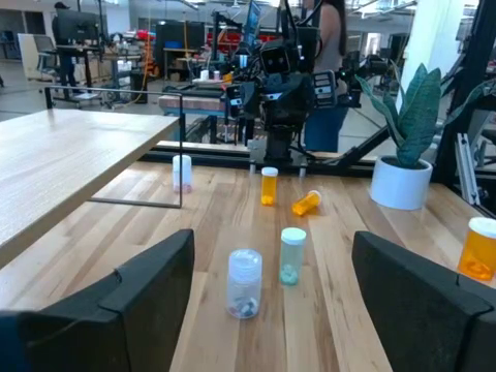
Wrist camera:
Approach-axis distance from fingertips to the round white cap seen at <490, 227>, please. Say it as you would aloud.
Twenty-seven centimetres.
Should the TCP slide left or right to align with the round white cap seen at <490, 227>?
Right.
